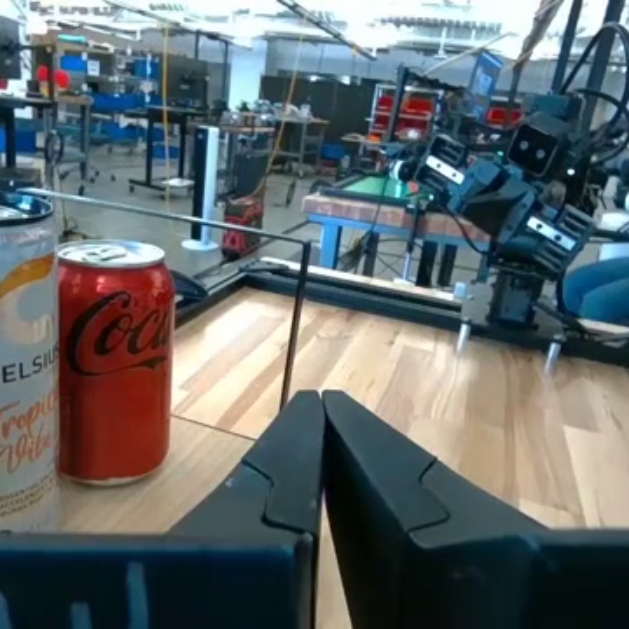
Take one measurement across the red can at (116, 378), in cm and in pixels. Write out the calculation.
True size: about 12.6 cm
Edges: (115, 241), (117, 482)
Apparent size = sqrt((117 - 115)^2 + (482 - 241)^2) = 241 px
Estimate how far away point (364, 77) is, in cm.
436.1
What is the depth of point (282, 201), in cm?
477.5
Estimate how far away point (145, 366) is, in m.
0.284
